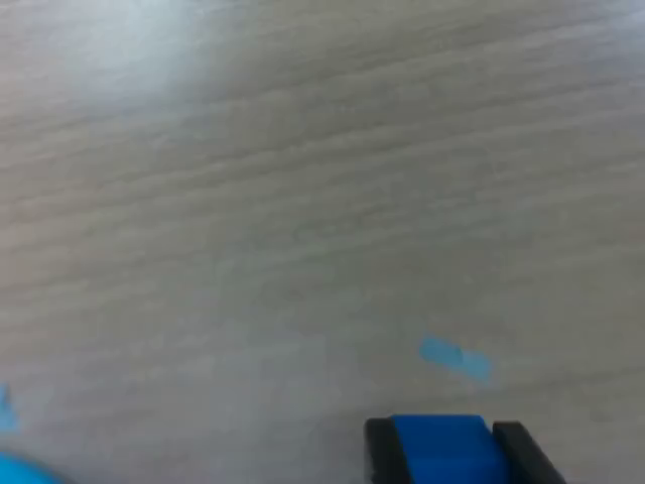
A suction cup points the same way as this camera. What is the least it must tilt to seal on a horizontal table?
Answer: roughly 12°
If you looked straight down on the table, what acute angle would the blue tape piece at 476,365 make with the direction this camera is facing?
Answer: roughly 72°
